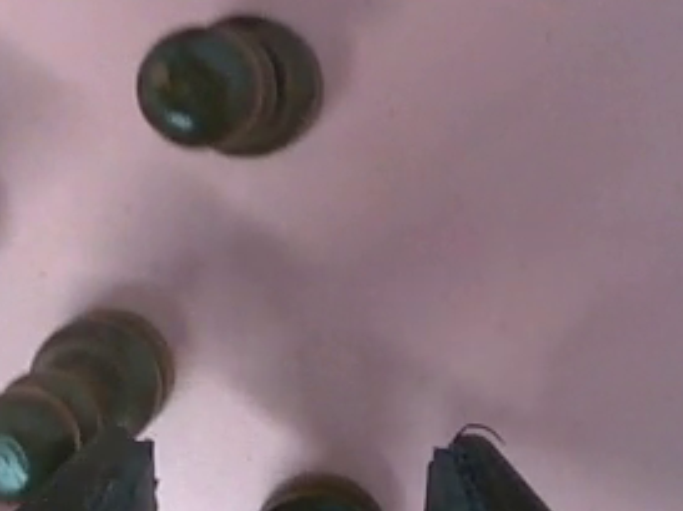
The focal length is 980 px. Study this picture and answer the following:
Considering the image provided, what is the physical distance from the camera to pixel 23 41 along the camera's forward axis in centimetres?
10.9

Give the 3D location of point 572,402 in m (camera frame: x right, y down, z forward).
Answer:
(0.025, 0.015, 0.109)

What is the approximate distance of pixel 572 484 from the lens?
111mm

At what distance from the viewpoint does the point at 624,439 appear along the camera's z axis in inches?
4.28

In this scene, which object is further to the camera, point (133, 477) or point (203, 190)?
point (203, 190)

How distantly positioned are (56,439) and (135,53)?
43 millimetres

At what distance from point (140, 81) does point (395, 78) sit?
0.105ft

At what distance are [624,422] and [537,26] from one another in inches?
1.70

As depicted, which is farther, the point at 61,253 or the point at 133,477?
the point at 61,253

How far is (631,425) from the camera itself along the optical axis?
0.108m

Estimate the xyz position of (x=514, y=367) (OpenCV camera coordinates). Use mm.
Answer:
(19, 12, 109)

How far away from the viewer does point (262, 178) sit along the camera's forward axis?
108mm

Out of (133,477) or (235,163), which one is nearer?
(133,477)

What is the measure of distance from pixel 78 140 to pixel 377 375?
4.3cm

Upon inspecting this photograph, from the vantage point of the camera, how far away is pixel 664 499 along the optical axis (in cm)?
11.0

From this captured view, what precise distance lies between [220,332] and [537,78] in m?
0.045

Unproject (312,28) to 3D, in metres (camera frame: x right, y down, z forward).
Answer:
(-0.003, -0.025, 0.104)

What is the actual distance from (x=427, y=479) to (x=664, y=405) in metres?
0.026

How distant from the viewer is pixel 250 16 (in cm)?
10.3

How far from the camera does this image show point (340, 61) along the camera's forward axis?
105 mm

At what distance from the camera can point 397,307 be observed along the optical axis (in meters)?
0.109
